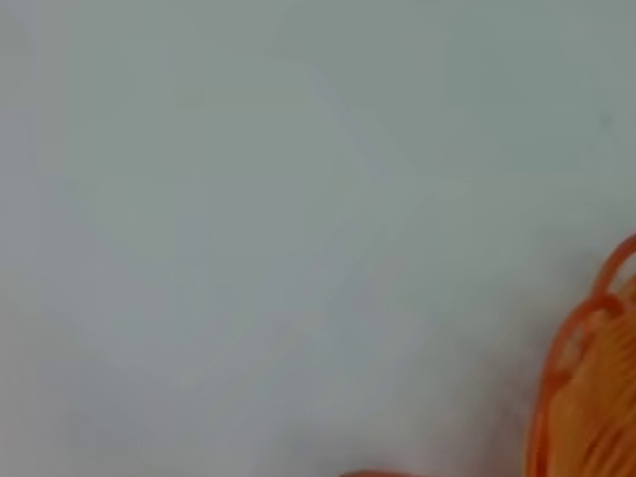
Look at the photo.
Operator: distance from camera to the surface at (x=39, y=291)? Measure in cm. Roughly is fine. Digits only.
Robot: 31
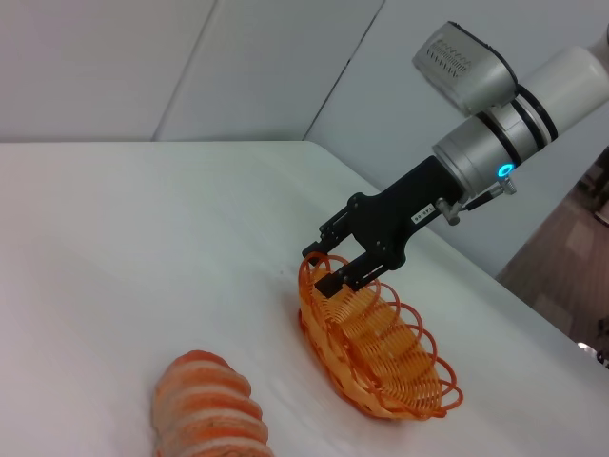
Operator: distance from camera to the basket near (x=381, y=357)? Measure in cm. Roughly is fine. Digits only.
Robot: 49
